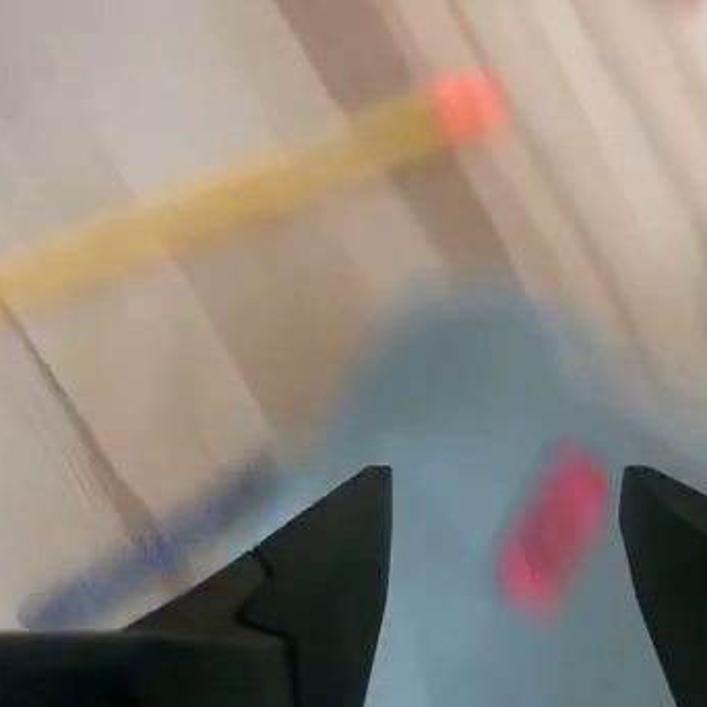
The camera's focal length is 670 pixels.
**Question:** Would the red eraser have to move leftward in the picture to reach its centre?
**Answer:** yes

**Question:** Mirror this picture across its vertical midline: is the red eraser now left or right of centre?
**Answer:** left

